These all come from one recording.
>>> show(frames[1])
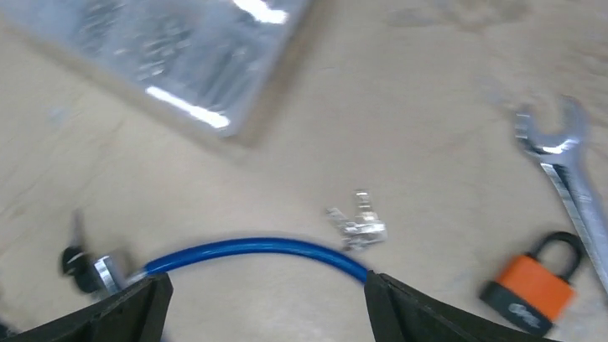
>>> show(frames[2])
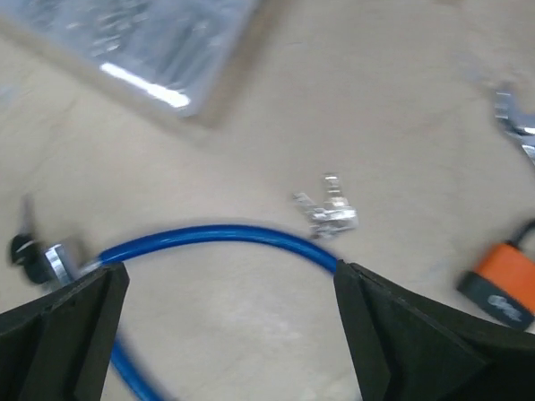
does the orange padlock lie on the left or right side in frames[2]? Right
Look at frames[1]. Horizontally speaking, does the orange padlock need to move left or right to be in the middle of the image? Left
